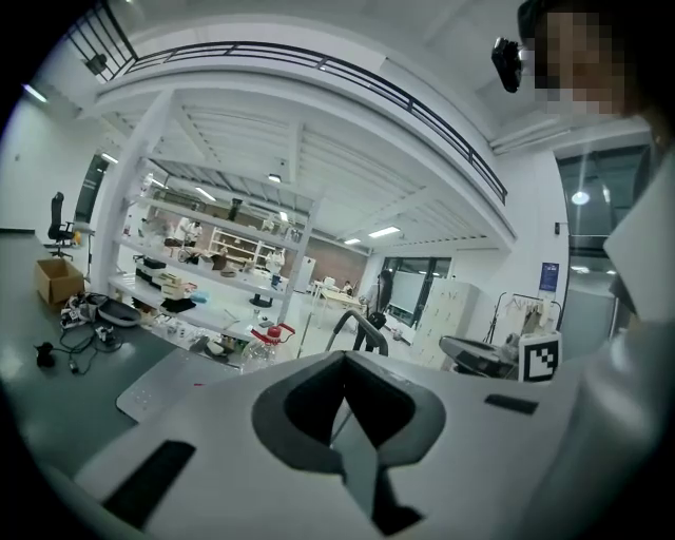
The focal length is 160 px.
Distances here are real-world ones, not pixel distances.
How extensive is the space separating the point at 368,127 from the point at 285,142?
1.43 meters

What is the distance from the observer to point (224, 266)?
1234 millimetres

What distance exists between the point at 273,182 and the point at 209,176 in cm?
88.3

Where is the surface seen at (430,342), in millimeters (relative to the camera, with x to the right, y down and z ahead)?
(1827, 1425, 2864)

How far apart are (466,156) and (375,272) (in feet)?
13.76

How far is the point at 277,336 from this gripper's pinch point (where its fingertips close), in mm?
662

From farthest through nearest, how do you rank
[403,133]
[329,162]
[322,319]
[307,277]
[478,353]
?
[307,277] → [322,319] → [329,162] → [403,133] → [478,353]

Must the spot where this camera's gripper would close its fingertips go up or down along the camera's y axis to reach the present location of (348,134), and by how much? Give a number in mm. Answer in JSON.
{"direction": "up", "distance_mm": 1406}

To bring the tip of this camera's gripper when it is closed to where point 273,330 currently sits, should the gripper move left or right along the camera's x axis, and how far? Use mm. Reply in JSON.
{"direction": "left", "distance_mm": 307}

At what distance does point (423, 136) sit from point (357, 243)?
13.526 ft

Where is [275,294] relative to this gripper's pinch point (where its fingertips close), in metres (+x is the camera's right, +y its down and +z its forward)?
(-0.528, 0.123, 1.099)

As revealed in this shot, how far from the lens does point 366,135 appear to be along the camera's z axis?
48.49 inches

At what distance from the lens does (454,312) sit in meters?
2.61

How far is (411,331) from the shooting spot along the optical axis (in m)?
4.07

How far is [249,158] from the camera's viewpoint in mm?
2430

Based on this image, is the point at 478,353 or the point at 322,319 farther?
the point at 322,319

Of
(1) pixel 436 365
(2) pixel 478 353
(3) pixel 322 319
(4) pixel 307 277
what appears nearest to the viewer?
(2) pixel 478 353

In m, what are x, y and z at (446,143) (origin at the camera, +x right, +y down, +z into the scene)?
(1.190, -1.458, 1.313)

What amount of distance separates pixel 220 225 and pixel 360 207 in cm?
297.2

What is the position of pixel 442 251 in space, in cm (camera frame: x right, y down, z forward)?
(261.0, -54.7, 370.7)

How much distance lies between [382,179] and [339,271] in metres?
3.81

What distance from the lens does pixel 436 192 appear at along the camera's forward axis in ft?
5.63

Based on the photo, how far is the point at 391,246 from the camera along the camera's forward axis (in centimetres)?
564.9

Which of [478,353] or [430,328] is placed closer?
[478,353]

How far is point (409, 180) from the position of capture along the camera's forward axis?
206.7 cm

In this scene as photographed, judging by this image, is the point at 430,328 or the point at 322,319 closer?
the point at 430,328

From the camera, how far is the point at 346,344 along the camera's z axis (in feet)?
10.01
